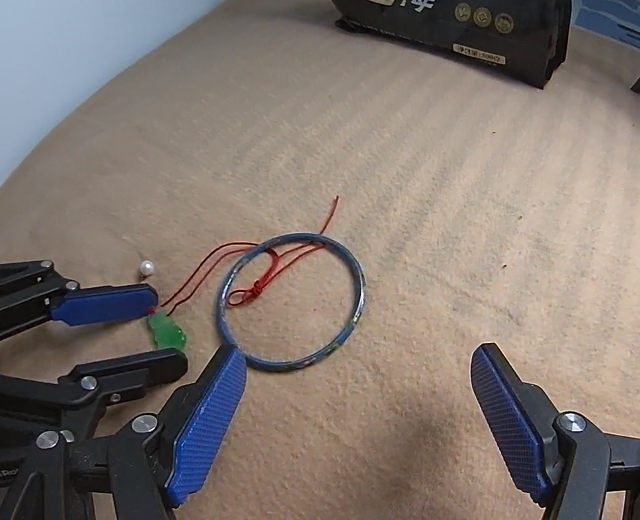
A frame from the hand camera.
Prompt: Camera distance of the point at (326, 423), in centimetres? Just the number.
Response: 13.4

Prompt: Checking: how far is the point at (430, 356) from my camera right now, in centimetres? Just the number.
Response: 14.0

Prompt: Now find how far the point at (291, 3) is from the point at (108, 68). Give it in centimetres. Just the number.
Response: 26.3

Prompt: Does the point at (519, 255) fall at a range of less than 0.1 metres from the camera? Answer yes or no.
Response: No

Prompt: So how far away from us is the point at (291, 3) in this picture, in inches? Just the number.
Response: 16.0

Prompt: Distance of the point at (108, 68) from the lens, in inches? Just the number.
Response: 15.4

